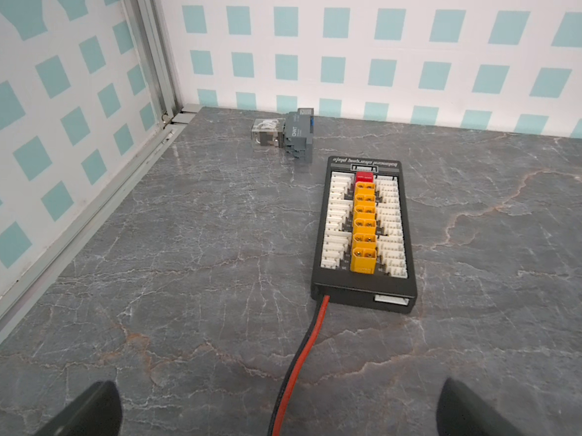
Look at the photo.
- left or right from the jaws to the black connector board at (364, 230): right
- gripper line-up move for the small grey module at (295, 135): 0.022 m to the right, 0.003 m up
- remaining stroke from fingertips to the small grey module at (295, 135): 0.272 m
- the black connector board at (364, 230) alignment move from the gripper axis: 0.064 m to the right, 0.027 m down
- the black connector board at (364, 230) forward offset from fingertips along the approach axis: 0.144 m
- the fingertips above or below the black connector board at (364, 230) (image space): below
